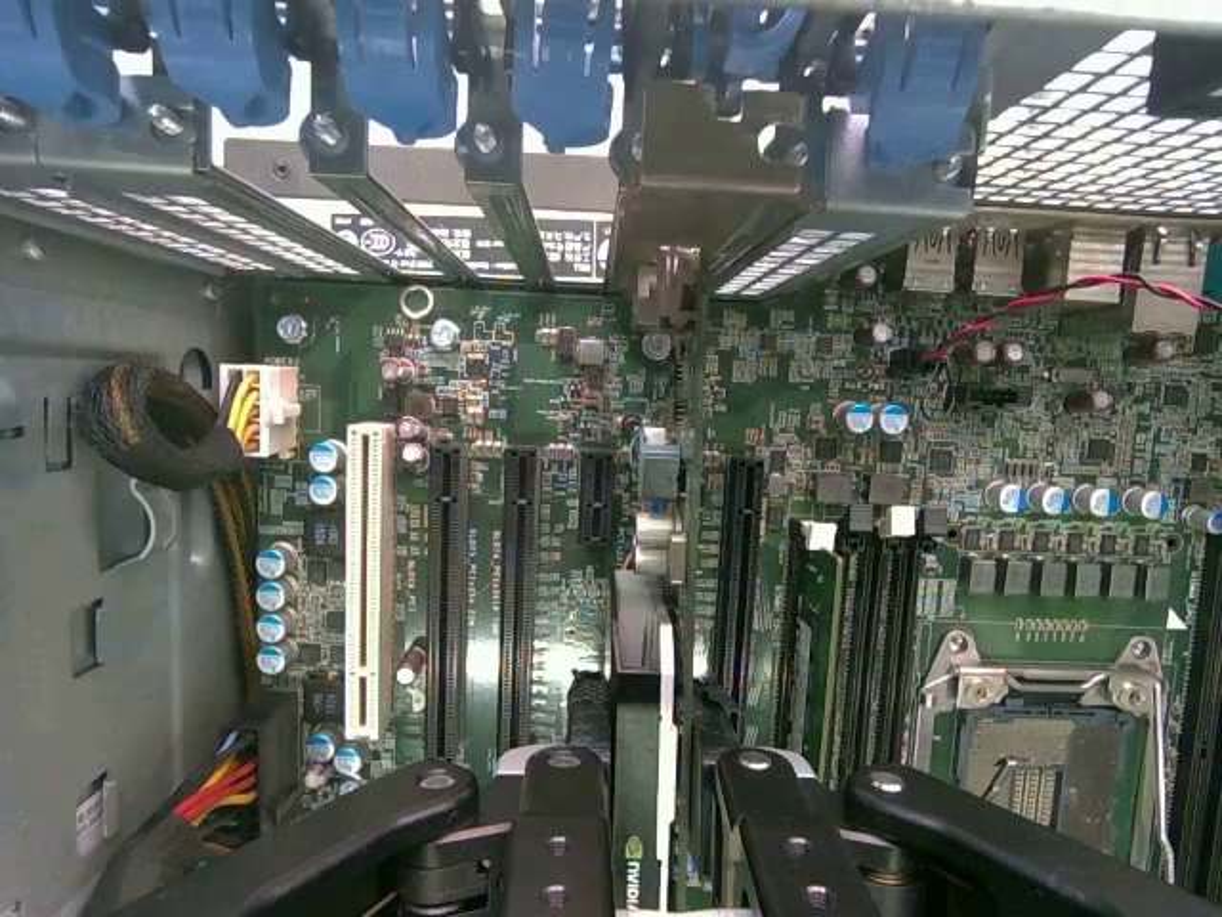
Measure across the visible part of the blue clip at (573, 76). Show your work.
True size ≈ 1.1 cm
Edge pixels: (512, 76), (608, 76)
Size in pixels = 608 − 512 = 96 px
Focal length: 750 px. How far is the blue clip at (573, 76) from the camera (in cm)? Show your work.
Distance from the camera = focal length × true size / size in pixels = 750 × 1.1 / 96 = 8.6 cm
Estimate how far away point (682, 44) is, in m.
0.090
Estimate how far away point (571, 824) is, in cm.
8.8
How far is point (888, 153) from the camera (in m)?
0.094
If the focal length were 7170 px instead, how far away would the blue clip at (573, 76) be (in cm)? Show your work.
Distance from the camera = focal length × true size / size in pixels = 7170 × 1.1 / 96 = 82.2 cm
